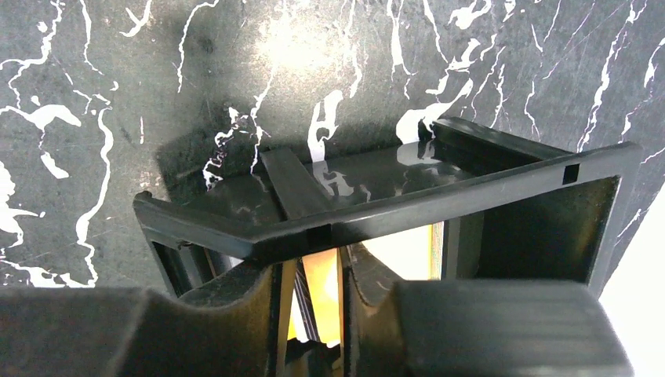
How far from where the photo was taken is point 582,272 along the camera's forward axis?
141mm

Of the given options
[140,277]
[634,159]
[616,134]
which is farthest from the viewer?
[616,134]

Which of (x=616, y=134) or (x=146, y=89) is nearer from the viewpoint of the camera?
(x=146, y=89)

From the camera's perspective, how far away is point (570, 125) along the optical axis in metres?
0.213

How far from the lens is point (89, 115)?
13.2cm

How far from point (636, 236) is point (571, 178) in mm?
248

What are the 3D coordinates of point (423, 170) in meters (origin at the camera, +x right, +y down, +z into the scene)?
(0.039, -0.009, 0.144)

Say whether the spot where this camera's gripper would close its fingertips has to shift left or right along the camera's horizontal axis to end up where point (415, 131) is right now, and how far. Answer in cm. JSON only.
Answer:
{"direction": "right", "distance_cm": 5.1}

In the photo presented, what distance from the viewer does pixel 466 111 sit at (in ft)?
0.607

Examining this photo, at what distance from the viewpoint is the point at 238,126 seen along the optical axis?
15.1 centimetres

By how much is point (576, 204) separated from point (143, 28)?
18.1 centimetres

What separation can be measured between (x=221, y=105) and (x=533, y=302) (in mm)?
140

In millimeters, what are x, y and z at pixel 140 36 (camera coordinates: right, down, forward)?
(-73, -59, 127)

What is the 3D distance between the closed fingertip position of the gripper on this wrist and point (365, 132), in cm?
5.7

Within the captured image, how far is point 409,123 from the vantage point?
177 millimetres

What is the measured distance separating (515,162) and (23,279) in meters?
0.213

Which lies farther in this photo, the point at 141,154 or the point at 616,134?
the point at 616,134

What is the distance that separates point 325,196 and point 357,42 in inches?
3.08

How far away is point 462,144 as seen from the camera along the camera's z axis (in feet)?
0.521

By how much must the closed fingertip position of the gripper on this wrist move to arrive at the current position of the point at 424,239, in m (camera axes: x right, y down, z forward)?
(0.058, 0.008, 0.035)

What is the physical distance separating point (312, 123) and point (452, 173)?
6.7 cm

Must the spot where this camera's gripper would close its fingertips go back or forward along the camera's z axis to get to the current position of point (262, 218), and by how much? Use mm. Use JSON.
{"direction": "back", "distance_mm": 33}

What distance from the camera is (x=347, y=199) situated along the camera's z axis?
12.5cm

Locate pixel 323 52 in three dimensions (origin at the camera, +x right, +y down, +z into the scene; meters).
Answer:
(-0.004, -0.062, 0.150)

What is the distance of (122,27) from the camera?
0.125 meters

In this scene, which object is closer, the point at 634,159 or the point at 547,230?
the point at 634,159

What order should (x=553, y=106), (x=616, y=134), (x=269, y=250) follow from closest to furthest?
(x=269, y=250) → (x=553, y=106) → (x=616, y=134)
